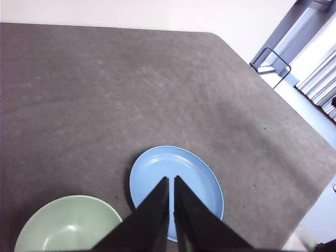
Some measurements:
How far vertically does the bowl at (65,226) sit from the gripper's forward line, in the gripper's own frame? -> Offset is 199 millimeters down.
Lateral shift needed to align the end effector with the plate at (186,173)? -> It's 31 millimeters right.
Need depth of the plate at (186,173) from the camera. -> Around 518 millimeters.
